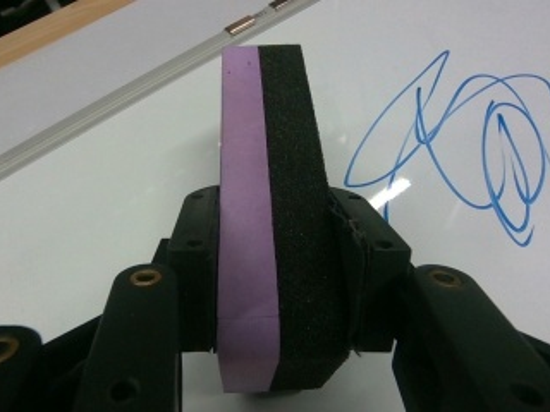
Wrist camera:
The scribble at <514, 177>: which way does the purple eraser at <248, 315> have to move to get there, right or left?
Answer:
right
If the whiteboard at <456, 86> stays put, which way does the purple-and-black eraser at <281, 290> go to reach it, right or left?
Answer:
right
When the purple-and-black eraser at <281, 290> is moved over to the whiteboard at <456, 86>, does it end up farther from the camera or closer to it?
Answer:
farther
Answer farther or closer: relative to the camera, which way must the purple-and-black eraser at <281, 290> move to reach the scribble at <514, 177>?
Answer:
farther
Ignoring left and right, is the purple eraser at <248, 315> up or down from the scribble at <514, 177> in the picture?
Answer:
down
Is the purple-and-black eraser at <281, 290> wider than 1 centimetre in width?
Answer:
Yes.
